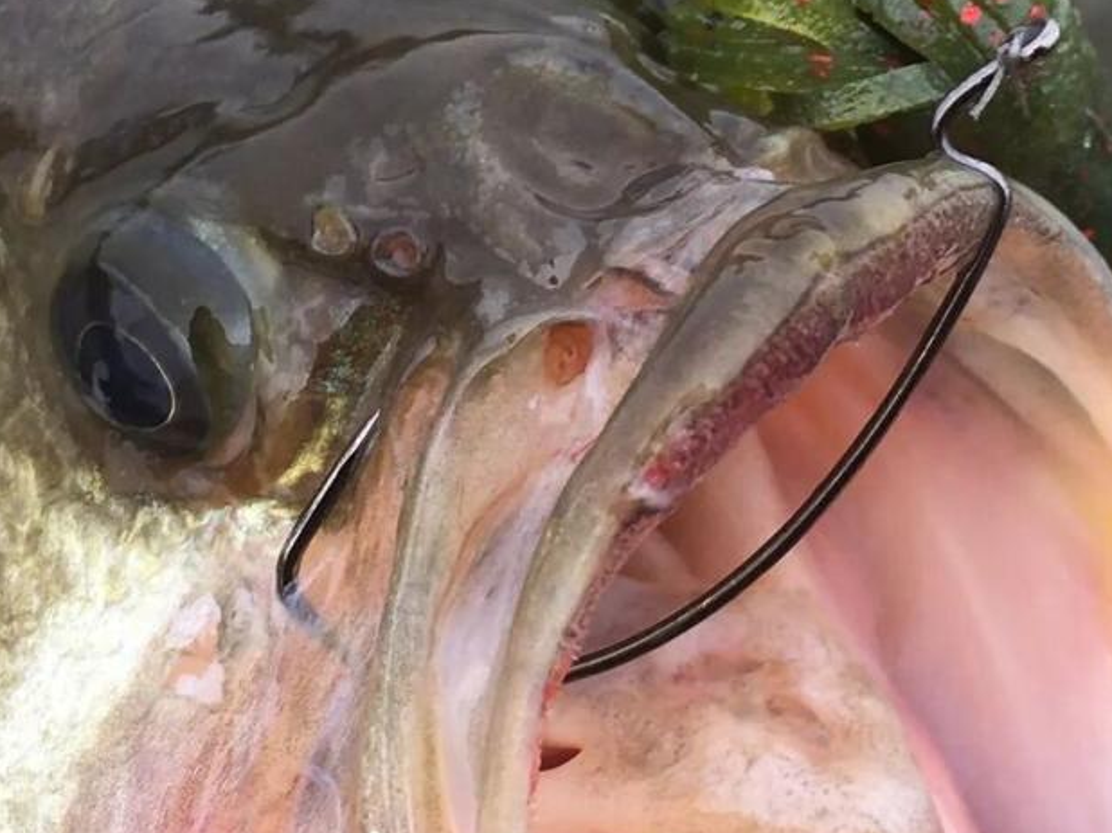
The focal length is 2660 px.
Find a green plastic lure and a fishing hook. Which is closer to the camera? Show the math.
Green plastic lure: at (914, 29), depth ≈ 18.8 cm
Fishing hook: at (862, 441), depth ≈ 16.3 cm
Depths: 16.3 < 18.8
Answer: fishing hook
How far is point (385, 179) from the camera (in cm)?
16.9
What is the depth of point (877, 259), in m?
0.147
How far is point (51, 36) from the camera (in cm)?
20.0
